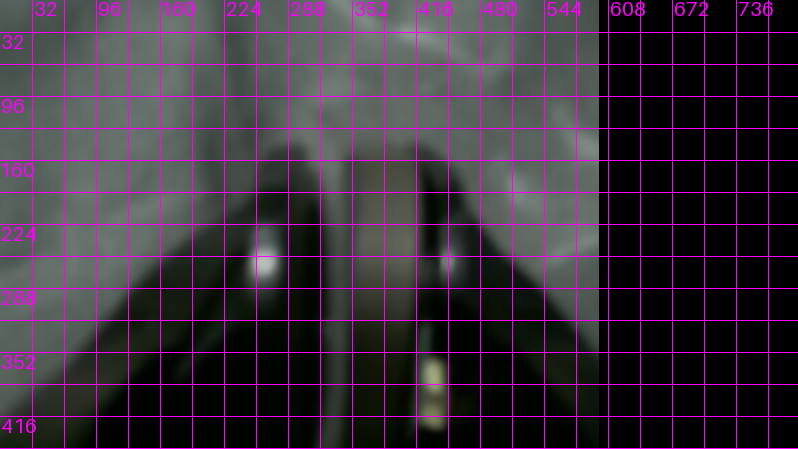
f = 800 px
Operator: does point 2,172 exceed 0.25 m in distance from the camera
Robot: No
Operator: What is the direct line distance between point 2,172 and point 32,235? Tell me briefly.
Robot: Point 32,235 lies at a distance from point 2,172 of about 0.012 m.
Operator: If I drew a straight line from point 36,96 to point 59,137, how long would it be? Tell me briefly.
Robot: The distance separating point 36,96 and point 59,137 is roughly 0.008 m.
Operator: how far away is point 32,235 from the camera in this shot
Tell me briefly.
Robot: Point 32,235 appears at a camera distance of 0.130 m.
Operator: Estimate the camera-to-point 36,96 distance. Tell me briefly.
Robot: The z-distance from the camera to point 36,96 is 0.136 m.
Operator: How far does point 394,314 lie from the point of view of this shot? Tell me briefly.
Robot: Relative to the camera, point 394,314 sits at a depth of 0.093 m.
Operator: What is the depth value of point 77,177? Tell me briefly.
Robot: The camera sees point 77,177 at a depth of 0.133 m.
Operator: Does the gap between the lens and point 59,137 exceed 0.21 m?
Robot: No
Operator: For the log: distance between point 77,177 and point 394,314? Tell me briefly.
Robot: Going straight from point 77,177 to point 394,314 covers 0.064 m.
